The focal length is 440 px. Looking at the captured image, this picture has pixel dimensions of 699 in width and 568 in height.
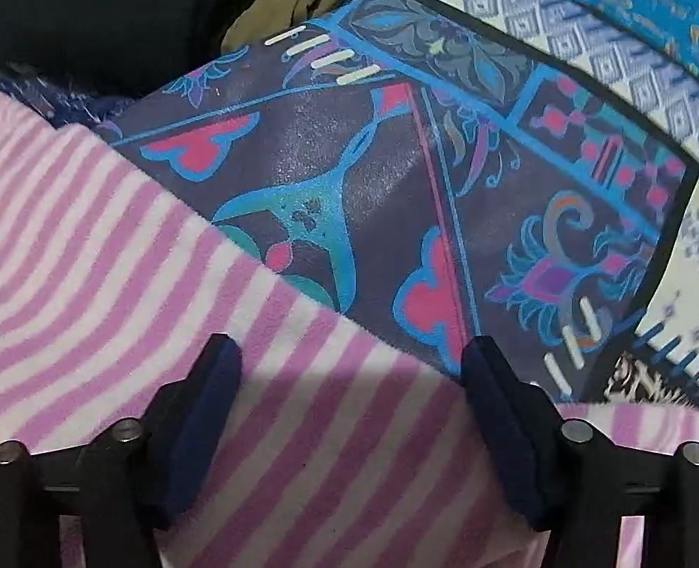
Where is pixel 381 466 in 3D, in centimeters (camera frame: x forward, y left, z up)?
(9.9, -0.8, -4.4)

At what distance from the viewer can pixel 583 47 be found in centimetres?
13.5

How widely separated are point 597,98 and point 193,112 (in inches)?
5.90

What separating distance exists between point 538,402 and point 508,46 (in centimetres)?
12.5

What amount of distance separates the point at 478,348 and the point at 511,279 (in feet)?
0.120

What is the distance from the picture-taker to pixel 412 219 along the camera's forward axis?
134 millimetres

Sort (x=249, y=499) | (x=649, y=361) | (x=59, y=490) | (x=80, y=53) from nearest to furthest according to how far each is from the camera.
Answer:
(x=59, y=490) < (x=249, y=499) < (x=649, y=361) < (x=80, y=53)

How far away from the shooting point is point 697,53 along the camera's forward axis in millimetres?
141

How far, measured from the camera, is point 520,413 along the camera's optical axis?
8.2cm

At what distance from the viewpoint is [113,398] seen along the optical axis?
0.096 metres

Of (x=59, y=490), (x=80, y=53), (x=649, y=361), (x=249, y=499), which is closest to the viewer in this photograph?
(x=59, y=490)

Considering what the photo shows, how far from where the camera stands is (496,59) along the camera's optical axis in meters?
0.137

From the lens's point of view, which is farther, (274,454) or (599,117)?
(599,117)

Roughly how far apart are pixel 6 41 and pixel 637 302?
0.383 meters

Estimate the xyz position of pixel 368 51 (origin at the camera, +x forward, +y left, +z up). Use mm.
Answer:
(140, -7, 82)

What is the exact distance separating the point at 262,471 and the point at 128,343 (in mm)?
50

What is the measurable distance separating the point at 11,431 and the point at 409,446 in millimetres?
101

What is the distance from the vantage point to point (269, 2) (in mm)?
169

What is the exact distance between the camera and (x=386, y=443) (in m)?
0.100

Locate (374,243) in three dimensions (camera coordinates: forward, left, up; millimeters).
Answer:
(133, -8, 12)

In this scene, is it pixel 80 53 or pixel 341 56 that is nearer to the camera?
pixel 341 56

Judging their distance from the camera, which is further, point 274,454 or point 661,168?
point 661,168

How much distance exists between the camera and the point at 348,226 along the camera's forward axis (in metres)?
0.133
